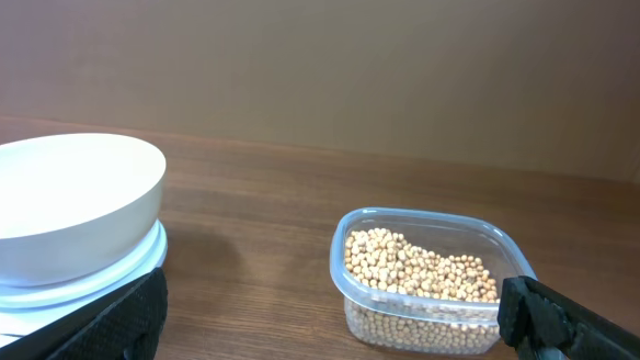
<question>Which way is the white bowl seen at 78,180 from the gripper, left or right?</question>
<answer>Left.</answer>
<question>Determine if the end effector, advanced 10 centimeters along its pointing direction, would still be short of the white bowl seen at 78,180.</question>
<answer>Yes.</answer>
